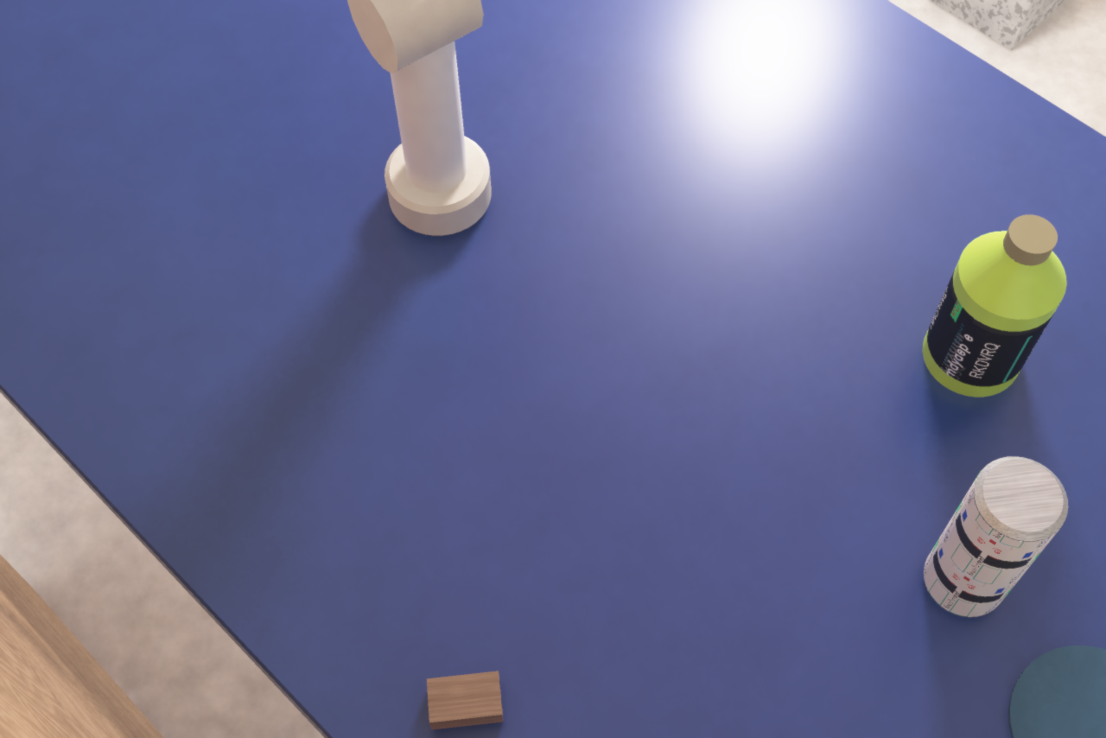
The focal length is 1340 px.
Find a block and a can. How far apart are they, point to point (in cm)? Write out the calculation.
Block: at (464, 700), depth: about 82.7 cm
Can: at (994, 536), depth: about 76.3 cm
Offset across the image: about 32.5 cm
Depth offset = 82.7 - 76.3 = 6.4 cm
Straight-line distance = sqrt(offset across the image^2 + depth offset^2) = sqrt(32.5^2 + 6.4^2) = 33.1 cm
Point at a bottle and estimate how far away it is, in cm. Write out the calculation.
Location: (995, 308)
Edge pixels: (949, 280), (1044, 327)
Span in pixels = sqrt((1044 - 949)^2 + (327 - 280)^2) = 106 px
Physical span: about 6.7 cm
Distance from the camera = focal length * physical span / span in pixels = 1340 * 6.7 / 106 = 84.7 cm
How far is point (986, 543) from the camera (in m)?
0.775
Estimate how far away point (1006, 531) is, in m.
0.756
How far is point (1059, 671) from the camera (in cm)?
84.6
